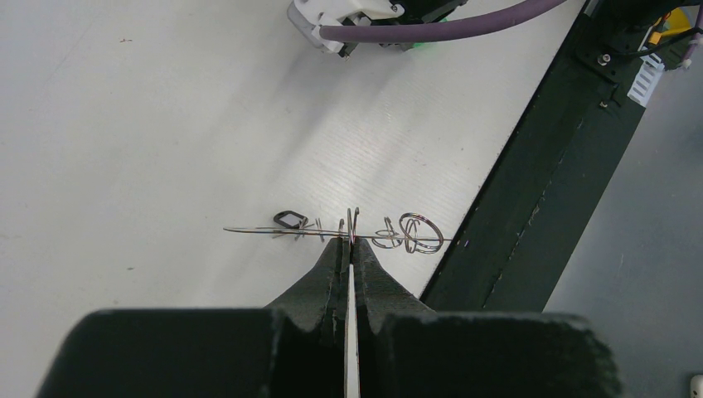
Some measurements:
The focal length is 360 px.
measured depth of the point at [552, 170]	421mm
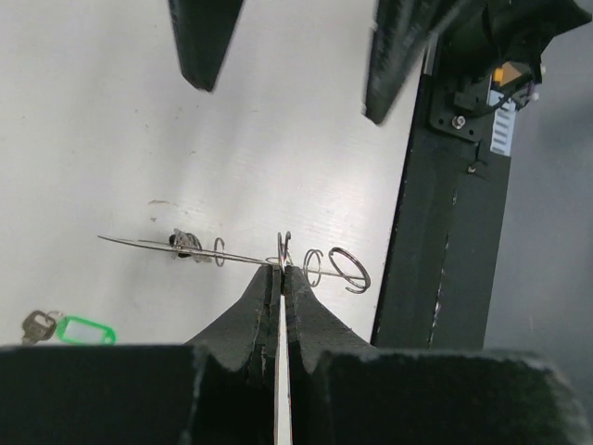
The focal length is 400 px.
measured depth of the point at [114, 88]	362mm
